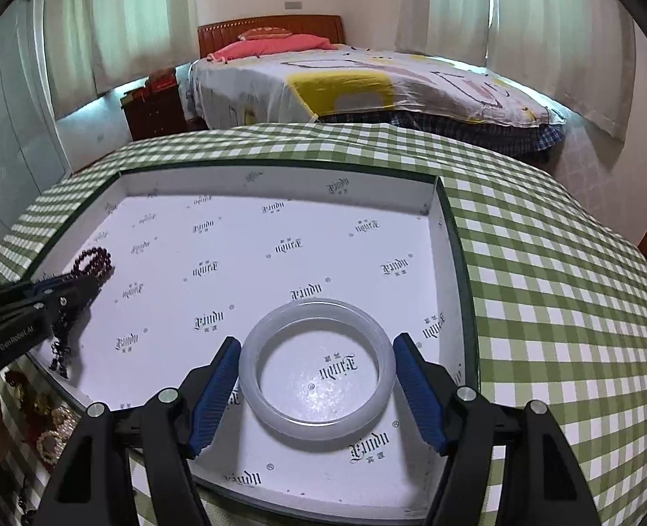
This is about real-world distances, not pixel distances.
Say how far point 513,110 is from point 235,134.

0.974 meters

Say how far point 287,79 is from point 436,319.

0.443 meters

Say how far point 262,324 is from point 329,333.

0.036 meters

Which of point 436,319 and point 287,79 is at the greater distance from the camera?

Point 287,79

